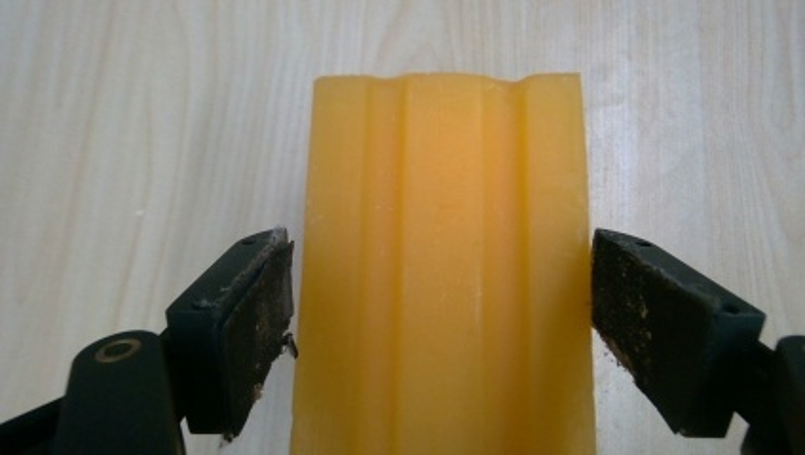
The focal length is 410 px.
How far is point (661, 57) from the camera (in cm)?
19.5
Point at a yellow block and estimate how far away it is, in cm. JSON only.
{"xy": [447, 266], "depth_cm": 10.2}
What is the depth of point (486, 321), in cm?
10.1
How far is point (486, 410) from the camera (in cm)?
9.7
